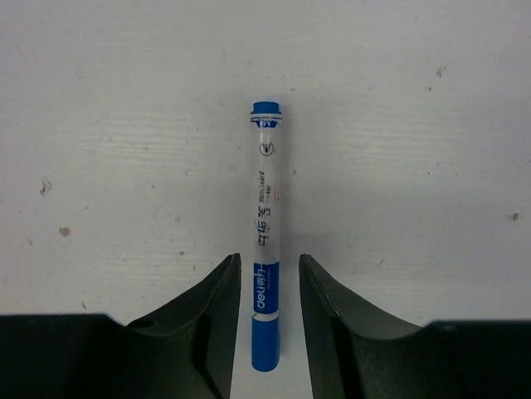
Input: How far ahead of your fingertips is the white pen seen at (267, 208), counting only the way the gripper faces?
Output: 20 millimetres
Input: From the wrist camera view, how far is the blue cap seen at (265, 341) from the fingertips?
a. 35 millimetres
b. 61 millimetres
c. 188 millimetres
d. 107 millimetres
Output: b.
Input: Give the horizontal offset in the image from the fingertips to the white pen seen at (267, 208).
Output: 1 millimetre left
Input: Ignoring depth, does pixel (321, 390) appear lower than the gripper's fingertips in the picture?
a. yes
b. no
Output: a.
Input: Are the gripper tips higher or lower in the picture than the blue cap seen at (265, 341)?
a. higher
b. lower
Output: a.
